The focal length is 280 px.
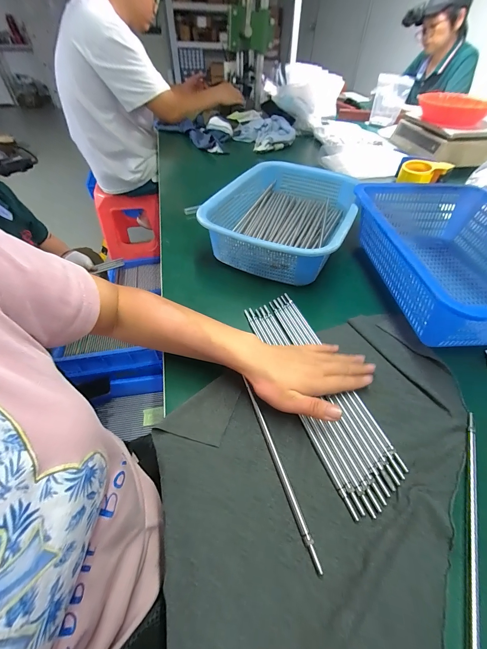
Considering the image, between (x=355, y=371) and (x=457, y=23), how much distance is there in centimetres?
160.3

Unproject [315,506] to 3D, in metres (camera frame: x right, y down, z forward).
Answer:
(0.069, 0.171, 0.265)

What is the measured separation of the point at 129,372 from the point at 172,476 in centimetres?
84.9

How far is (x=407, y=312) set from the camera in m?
0.409

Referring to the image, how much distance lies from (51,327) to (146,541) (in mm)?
260

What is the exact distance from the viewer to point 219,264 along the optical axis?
0.511 m

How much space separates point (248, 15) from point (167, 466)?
3.957ft

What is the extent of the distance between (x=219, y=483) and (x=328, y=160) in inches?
36.52

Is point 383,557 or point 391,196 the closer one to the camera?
point 383,557

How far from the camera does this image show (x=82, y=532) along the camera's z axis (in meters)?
0.211

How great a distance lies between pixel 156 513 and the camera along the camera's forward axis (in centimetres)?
34.9

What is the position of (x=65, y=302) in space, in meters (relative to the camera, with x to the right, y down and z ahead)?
(-0.149, -0.019, 0.239)

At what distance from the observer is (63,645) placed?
0.212m

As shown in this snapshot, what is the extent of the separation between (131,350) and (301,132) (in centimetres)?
102.5

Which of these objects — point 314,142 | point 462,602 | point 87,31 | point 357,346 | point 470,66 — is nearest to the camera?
point 462,602

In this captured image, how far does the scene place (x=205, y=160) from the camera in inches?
35.55

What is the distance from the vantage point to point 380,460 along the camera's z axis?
285mm

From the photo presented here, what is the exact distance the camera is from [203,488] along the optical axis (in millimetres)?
275

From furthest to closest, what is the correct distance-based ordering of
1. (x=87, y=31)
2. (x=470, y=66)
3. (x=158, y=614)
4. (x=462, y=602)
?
(x=470, y=66)
(x=87, y=31)
(x=158, y=614)
(x=462, y=602)

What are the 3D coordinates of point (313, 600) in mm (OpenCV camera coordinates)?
(55, 214, 220)

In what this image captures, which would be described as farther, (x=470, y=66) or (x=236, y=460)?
(x=470, y=66)

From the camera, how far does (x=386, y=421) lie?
1.041 feet

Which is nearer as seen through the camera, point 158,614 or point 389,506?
point 389,506
